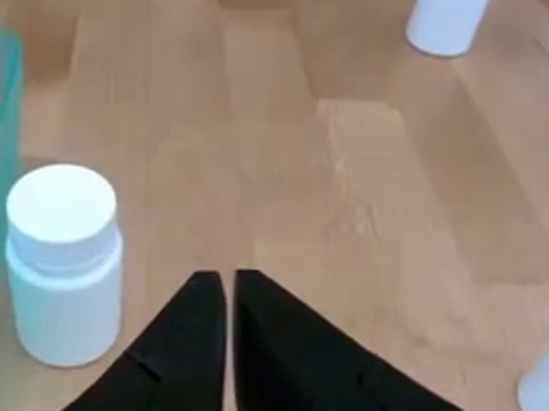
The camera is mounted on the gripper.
For this image, determine the depth of the spot at x=323, y=125.
1: 38.0 centimeters
2: 71.4 centimeters
1: 38.0 centimeters
Is it the case that the spot at x=67, y=401 is closer to the camera than the spot at x=329, y=165?
1: No
2: Yes
2: Yes
What's the depth of the spot at x=67, y=162 in this frame?
1: 32.4 centimeters
2: 15.5 centimeters
1: 32.4 centimeters
Estimate depth: the spot at x=383, y=339.
1: 28.6 centimeters
2: 10.9 centimeters
3: 46.3 centimeters
4: 17.6 centimeters
1: 28.6 centimeters
Please determine how far apart the spot at x=315, y=364 and the spot at x=50, y=353 are.
1: 37.1 centimeters
2: 19.2 centimeters
2: 19.2 centimeters
How far off is the spot at x=50, y=353 from whoever took this picture?
1: 14.7 centimeters
2: 5.4 centimeters
3: 8.9 centimeters
4: 24.0 centimeters
4: 24.0 centimeters
What's the 3D distance the spot at x=329, y=165 to the spot at x=67, y=162?
1: 6.9 centimeters
2: 13.4 centimeters
3: 26.0 centimeters
4: 50.3 centimeters
2: 13.4 centimeters
